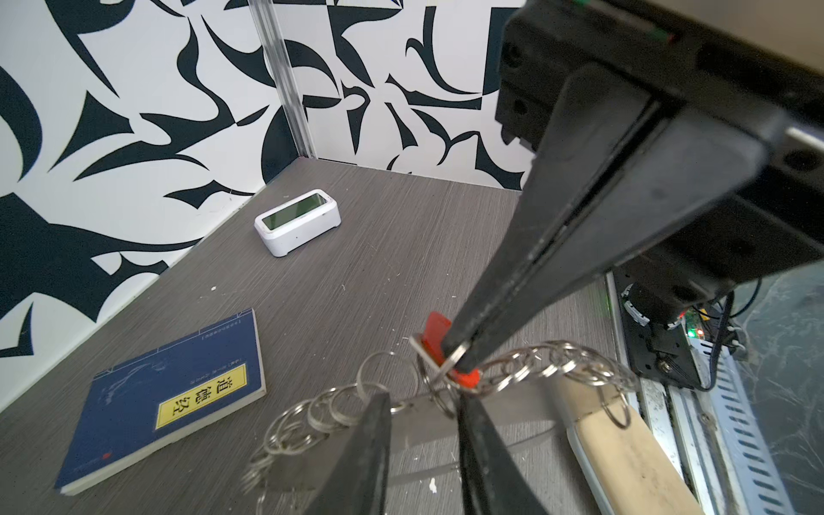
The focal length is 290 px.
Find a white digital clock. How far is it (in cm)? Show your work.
Position in the image: (301, 219)
Endpoints: (263, 240), (334, 200)
Apparent size = √((334 - 263)² + (240 - 200)²) = 81 px
Real size ≈ 13.5 cm
Distance from the camera = focal length × real size / apparent size = 290 × 13.5 / 81 = 48.3 cm
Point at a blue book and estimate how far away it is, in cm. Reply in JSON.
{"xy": [173, 390], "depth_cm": 34.2}
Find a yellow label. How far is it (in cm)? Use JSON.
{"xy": [219, 387], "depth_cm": 34.2}
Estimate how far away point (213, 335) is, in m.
0.394
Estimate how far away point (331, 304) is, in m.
0.437
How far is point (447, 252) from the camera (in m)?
0.505
